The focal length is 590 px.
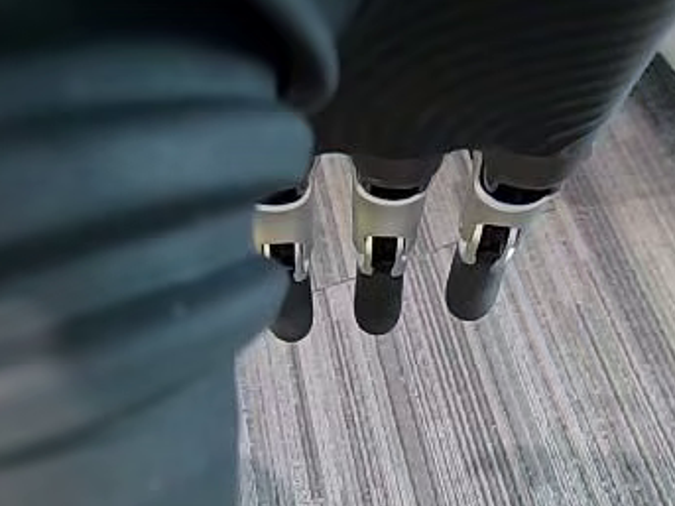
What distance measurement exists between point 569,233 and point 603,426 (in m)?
0.220

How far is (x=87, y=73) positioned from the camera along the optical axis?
0.043 metres

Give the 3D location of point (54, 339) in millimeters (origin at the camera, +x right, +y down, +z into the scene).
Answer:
(-23, 7, 47)

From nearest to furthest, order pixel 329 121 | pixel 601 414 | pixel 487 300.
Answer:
1. pixel 329 121
2. pixel 487 300
3. pixel 601 414

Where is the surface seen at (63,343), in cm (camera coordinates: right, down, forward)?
(-2.2, 0.7, 4.7)

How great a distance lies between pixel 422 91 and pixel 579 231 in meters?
0.646

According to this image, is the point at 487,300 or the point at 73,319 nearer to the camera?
the point at 73,319

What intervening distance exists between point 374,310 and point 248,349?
1.748 ft

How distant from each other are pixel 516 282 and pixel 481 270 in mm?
507

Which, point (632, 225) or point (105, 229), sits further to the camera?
point (632, 225)

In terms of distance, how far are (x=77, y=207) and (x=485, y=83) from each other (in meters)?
0.048

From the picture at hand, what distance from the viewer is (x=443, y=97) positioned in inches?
2.94

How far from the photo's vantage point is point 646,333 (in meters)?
0.587

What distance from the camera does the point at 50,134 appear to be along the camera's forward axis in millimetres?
43

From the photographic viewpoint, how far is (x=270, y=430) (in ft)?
2.076

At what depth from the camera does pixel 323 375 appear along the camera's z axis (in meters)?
0.652

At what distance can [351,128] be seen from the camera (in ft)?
0.265

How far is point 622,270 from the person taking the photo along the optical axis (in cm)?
62.9

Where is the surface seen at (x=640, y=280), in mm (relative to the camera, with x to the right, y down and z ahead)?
(313, 30, 619)

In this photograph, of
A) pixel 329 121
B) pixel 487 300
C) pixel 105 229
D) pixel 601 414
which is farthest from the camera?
pixel 601 414

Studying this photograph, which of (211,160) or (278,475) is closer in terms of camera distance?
(211,160)

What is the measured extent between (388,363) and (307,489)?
0.160m

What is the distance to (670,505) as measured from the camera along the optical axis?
0.501 m
